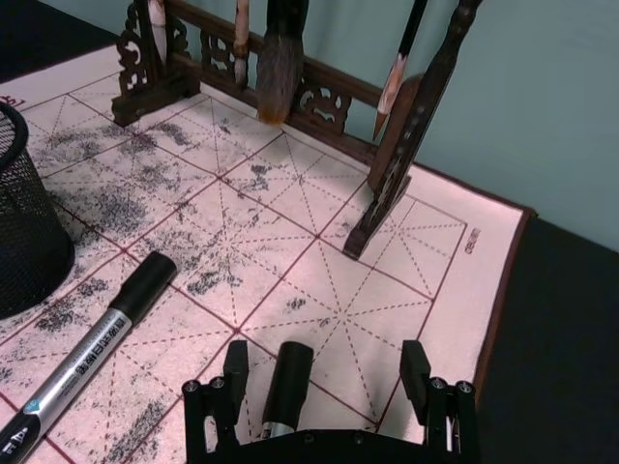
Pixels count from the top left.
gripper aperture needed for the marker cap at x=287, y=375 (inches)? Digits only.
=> 0.8
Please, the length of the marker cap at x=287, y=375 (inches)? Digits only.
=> 1.7
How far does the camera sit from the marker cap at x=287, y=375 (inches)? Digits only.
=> 8.1
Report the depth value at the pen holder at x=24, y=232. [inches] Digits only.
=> 8.0
